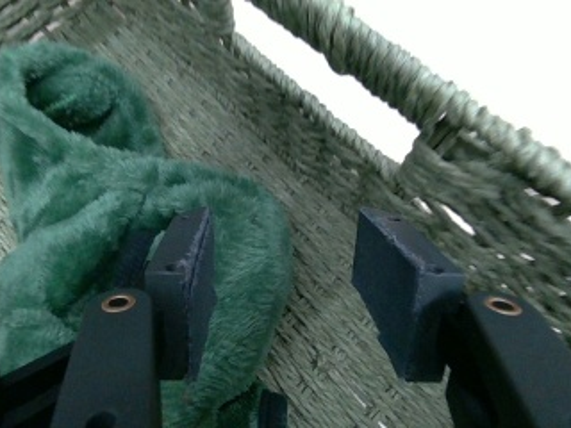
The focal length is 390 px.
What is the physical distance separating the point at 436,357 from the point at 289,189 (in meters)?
0.133

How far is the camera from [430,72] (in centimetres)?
8.8

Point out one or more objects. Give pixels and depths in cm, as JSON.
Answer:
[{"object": "fluffy dark green cloth", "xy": [77, 179], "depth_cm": 14.7}]

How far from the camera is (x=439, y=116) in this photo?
0.303ft

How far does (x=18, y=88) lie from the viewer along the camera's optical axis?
145mm

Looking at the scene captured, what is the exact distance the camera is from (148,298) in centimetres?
6.8

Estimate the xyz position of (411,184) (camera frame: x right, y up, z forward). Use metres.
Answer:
(0.040, 0.009, 0.127)

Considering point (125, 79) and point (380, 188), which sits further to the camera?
point (125, 79)

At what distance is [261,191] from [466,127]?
0.094 meters

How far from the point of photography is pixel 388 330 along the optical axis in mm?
88

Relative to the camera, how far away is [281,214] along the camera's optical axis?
16.8 cm

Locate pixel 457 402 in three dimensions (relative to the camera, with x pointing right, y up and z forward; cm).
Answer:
(3.0, -3.3, 7.0)

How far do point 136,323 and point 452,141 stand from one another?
8.2cm

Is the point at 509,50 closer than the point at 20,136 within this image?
No

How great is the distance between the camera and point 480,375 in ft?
0.206

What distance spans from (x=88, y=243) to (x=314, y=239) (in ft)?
0.344

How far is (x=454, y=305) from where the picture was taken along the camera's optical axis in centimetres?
7.6

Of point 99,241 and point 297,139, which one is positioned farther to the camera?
point 297,139
